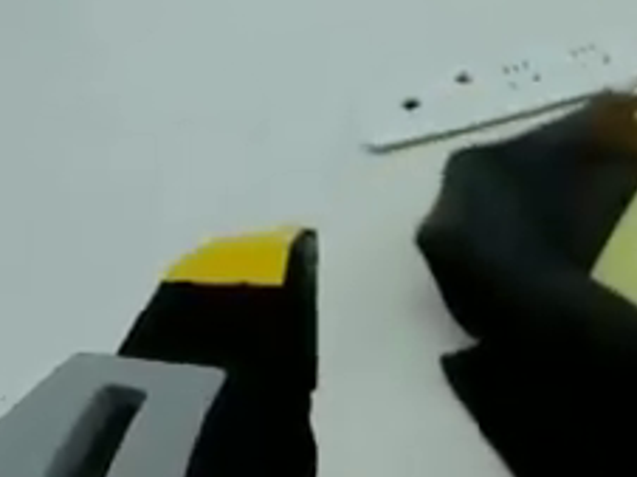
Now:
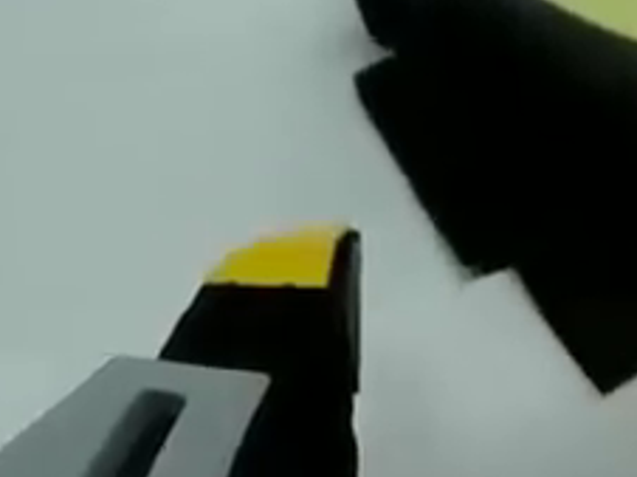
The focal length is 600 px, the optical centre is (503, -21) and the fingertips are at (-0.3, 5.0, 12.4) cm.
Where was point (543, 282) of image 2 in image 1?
out of view
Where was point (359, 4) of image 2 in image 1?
[436, 280]
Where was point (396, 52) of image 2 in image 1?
[483, 341]
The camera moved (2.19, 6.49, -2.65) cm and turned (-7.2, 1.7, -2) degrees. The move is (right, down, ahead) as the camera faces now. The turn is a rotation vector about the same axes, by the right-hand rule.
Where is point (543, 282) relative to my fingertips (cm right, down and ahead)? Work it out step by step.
Match in image 1: out of view, so can't triangulate
Depth by eye ≈ 14.3 cm
Right of the camera ≈ 1.1 cm
Down from the camera ≈ 7.9 cm
From the fingertips = (right, down, depth) - fingertips = (1.1, 7.9, 14.3) - (-0.3, 5.0, 12.4) = (1.4, 2.9, 1.9) cm
Is that point where the fingertips would close? no
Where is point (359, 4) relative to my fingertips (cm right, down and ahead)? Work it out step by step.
Match in image 1: (436, 280)
Lens distortion: too large to triangulate
Depth by eye ≈ 20.7 cm
Right of the camera = (x - centre x) × depth / focal length = (359 - 503) × 20.7 / 600 = -5.0 cm
Down from the camera = (y - centre y) × depth / focal length = (4 - (-21)) × 20.7 / 600 = 0.9 cm
From the fingertips = (right, down, depth) - fingertips = (-5.0, 0.9, 20.7) - (-0.3, 5.0, 12.4) = (-4.7, -4.1, 8.3) cm
Is that point where the fingertips would close? no
